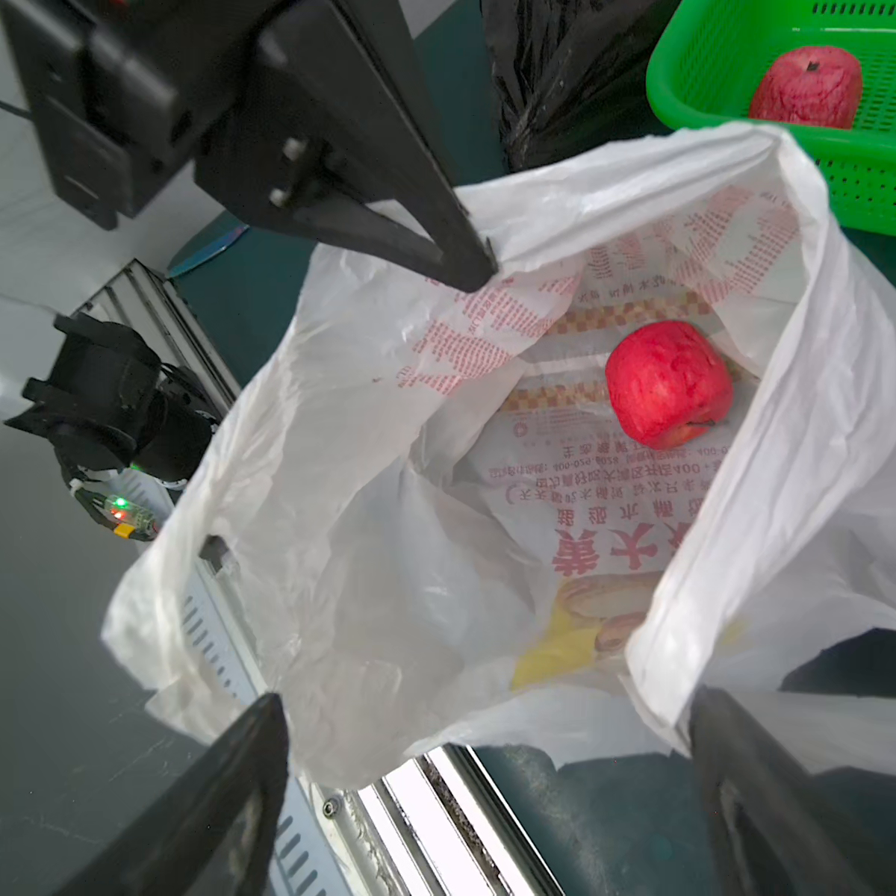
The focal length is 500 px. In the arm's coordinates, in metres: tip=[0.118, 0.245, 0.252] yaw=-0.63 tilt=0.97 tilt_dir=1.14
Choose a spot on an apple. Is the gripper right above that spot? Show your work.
Apple: pixel (669, 381)
Where the gripper would land: (588, 723)
Offset right in the picture ≈ 0.067 m
Offset up in the picture ≈ 0.156 m
Picture right, in the arm's axes = (cos(yaw), sin(yaw)) = (cos(-0.63), sin(-0.63)) = (0.808, -0.589)
Picture up, in the arm's axes = (-sin(yaw), cos(yaw)) = (0.589, 0.808)
Move = offset right · picture right + offset up · picture up = 0.067 · (0.808, -0.589) + 0.156 · (0.589, 0.808) = (0.146, 0.087) m
Goal = tip + move = (0.118, 0.245) + (0.146, 0.087) = (0.264, 0.332) m
Distance to move = √(0.146² + 0.087²) = 0.170 m
Lined up (within 0.02 m)? 0.170 ≥ 0.02, so no
